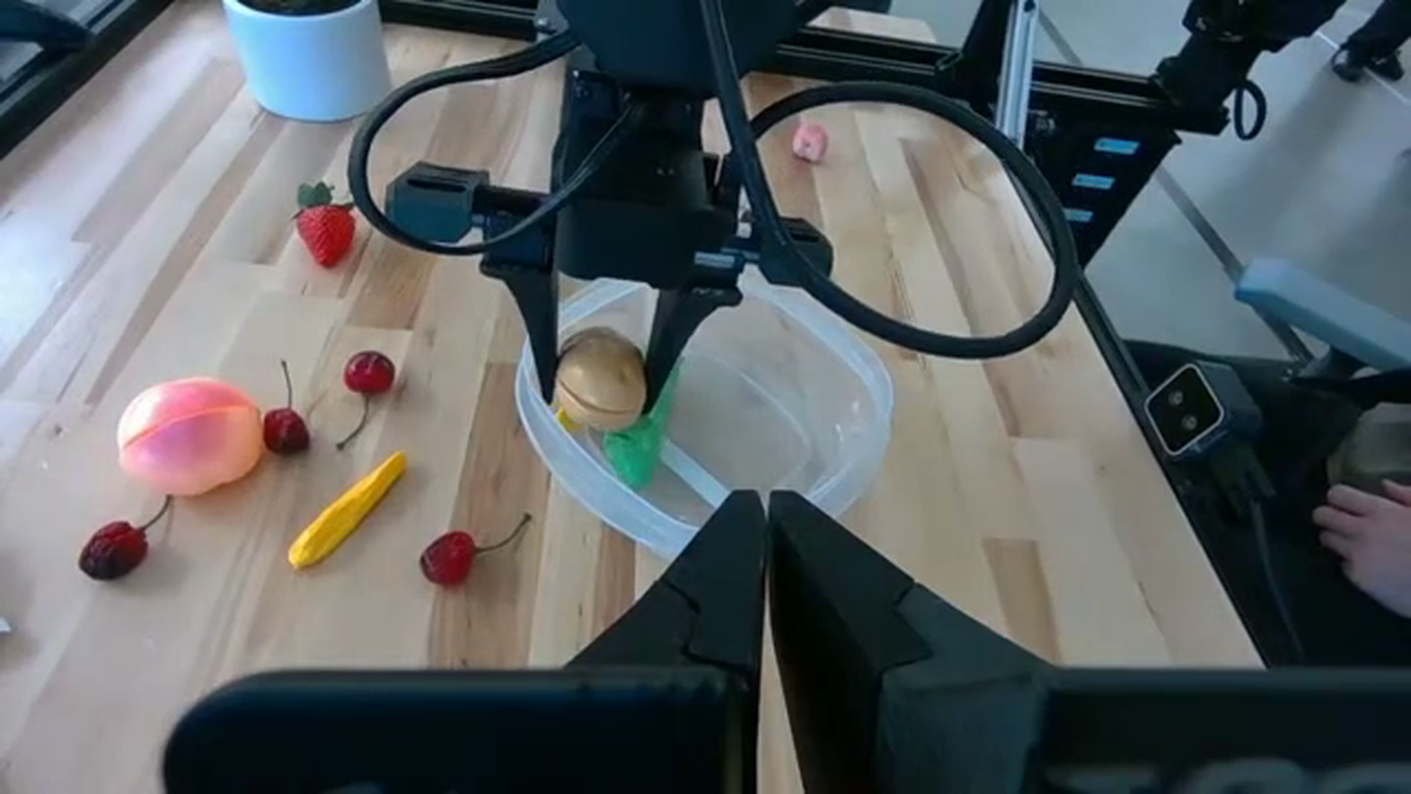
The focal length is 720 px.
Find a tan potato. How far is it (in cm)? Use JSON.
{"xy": [600, 384], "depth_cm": 31.4}
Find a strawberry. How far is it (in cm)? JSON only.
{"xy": [325, 223], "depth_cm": 42.1}
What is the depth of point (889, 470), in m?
0.40
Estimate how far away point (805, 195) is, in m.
0.56
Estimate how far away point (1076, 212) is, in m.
0.80
